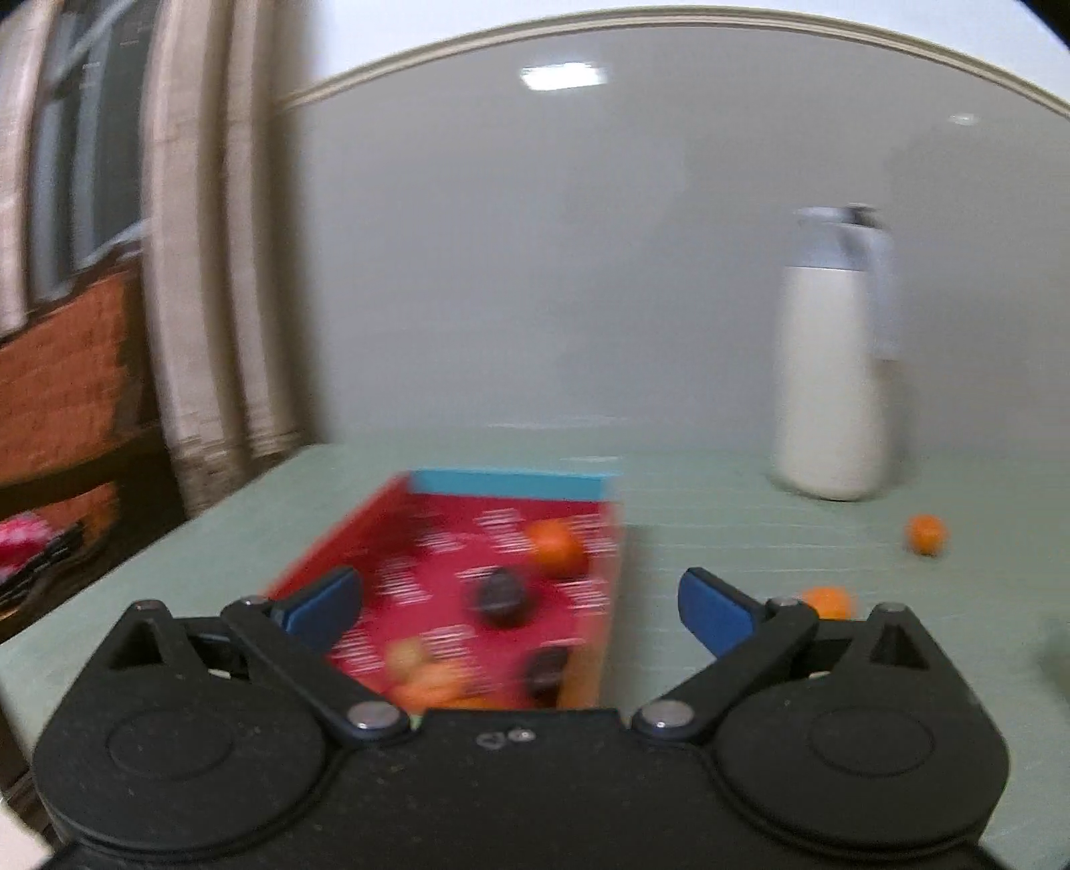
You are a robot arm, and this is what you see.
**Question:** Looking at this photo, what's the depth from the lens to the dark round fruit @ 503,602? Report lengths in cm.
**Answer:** I'd estimate 27.7 cm.

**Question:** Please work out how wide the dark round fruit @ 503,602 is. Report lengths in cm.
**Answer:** I'd put it at 3.2 cm.

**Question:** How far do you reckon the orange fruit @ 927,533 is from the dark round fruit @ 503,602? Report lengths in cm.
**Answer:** Straight line: 31.9 cm.

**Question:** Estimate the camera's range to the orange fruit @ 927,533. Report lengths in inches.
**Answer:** It's about 11.2 in away.

